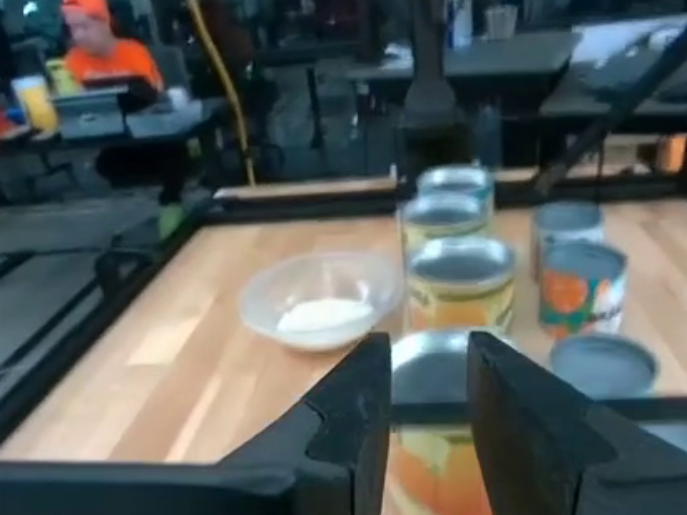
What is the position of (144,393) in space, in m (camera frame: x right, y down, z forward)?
(-0.175, 0.121, 0.489)

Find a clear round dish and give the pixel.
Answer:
(321, 301)

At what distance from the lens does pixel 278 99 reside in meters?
3.726

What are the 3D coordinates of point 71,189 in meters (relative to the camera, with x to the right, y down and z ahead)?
(-1.944, -0.485, 3.975)

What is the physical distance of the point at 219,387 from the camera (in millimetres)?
485

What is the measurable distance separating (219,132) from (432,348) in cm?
230.7

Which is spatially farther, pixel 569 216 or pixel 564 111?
pixel 564 111

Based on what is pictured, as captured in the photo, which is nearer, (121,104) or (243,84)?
(121,104)

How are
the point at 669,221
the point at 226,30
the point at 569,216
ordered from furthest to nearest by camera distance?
1. the point at 226,30
2. the point at 669,221
3. the point at 569,216

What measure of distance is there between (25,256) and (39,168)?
1.005 metres

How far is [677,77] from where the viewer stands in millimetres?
971

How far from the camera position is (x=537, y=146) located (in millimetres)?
1100

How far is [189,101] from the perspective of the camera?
2.257m

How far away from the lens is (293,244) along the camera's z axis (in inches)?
29.52

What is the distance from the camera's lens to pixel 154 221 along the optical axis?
11.262 ft

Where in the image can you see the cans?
[458,286]

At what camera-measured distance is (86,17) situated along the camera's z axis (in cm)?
233.1

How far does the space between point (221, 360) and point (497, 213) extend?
44.0 cm

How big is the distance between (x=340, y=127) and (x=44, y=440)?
11.587 feet
